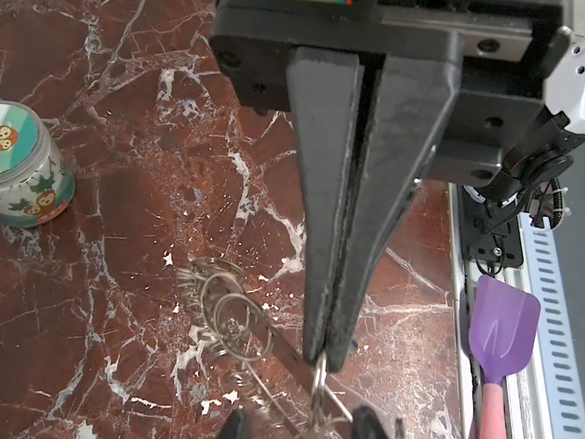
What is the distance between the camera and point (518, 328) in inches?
16.75

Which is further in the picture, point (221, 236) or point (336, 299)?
point (221, 236)

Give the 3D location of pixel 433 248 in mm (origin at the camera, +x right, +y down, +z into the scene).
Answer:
(162, 31, 467)

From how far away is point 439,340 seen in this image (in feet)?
1.396

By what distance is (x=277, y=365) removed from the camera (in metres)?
0.399

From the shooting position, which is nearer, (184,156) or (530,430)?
(530,430)

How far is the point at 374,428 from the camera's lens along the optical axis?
8.5 cm

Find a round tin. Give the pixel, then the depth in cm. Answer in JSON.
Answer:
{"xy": [5, 164], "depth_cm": 35.7}

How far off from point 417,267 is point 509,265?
10.7cm

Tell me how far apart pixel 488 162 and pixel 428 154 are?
51 mm

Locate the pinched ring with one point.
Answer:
[322, 389]

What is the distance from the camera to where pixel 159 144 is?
48.6 cm

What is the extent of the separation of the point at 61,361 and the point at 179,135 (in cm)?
25.2

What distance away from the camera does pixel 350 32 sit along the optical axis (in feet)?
0.358

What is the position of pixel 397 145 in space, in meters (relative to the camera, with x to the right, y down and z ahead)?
(0.027, -0.018, 0.103)

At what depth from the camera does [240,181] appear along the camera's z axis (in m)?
0.477

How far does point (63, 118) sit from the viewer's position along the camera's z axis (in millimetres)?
484

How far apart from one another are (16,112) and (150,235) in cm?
16.2

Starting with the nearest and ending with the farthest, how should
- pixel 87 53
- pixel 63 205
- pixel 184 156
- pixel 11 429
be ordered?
pixel 11 429
pixel 63 205
pixel 184 156
pixel 87 53
